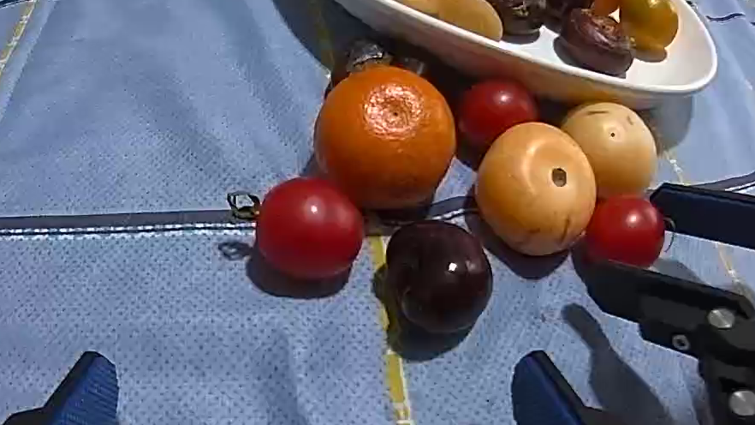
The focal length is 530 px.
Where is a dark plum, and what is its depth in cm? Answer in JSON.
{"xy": [438, 276], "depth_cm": 13.3}
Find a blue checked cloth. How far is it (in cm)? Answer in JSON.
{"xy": [115, 13], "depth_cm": 24.2}
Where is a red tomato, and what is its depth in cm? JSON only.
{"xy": [622, 231], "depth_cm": 14.9}
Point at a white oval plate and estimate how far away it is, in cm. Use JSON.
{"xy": [675, 70], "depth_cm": 23.2}
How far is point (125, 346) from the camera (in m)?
0.138
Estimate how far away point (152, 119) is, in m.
0.195
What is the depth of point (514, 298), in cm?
15.6
